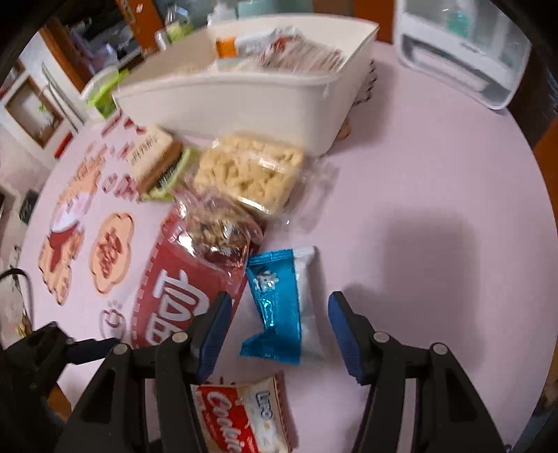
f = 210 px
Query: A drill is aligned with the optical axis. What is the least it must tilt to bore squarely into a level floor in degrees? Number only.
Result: 25
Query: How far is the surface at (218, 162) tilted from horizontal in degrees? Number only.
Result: 5
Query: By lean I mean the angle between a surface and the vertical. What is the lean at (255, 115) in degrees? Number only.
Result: 3
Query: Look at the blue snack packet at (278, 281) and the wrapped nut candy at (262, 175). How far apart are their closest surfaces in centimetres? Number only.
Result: 2.4
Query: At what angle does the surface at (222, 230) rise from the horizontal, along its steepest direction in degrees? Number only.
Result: 24
